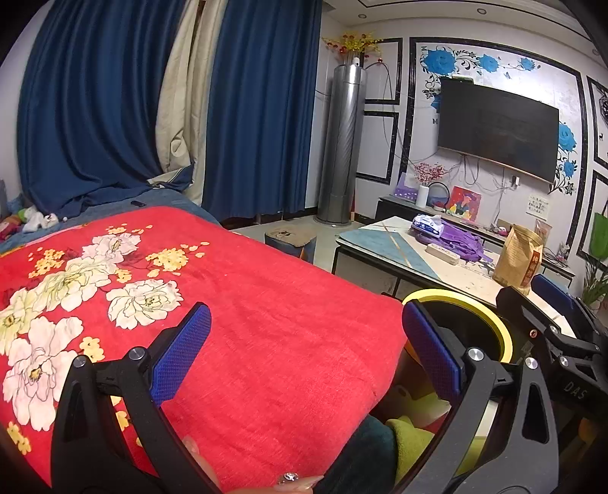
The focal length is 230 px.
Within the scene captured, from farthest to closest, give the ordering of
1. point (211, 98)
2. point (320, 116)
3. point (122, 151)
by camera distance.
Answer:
point (320, 116)
point (211, 98)
point (122, 151)

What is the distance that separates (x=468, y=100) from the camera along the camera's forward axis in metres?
1.443

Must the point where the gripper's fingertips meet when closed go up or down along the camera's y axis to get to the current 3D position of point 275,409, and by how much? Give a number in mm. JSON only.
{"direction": "down", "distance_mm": 102}

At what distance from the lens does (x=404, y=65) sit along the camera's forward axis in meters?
1.823

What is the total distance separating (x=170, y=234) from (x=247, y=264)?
21.4cm

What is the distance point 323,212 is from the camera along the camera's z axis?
2.559 m

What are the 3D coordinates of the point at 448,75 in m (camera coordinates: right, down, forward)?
(1.434, -1.651, 1.531)

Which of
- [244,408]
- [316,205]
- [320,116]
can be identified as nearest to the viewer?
[244,408]

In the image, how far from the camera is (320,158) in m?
2.539

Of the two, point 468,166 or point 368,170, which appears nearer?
point 468,166

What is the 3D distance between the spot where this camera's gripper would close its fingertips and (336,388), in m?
0.117

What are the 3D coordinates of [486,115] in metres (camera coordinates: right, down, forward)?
(1.619, -1.122, 1.371)

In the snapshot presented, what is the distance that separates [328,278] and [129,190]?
57.71 inches

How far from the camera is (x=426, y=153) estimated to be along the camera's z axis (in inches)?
77.72

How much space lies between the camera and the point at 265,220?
7.724 ft

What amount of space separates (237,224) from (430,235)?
1690 mm

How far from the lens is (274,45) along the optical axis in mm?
1576

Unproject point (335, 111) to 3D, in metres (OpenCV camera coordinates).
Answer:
(0.327, -1.368, 2.166)

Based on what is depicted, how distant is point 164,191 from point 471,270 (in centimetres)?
166.6

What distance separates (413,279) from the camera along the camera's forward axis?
77.1 centimetres

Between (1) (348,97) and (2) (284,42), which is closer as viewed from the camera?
(2) (284,42)

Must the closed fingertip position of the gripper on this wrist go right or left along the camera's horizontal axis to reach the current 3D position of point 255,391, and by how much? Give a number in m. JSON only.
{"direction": "left", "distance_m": 0.042}

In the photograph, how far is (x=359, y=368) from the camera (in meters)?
0.210

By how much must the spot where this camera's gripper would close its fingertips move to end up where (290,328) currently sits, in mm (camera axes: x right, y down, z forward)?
(-15, 63, 123)

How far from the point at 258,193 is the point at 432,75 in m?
2.175

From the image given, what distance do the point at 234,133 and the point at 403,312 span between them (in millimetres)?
1971

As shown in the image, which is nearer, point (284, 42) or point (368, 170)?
point (284, 42)
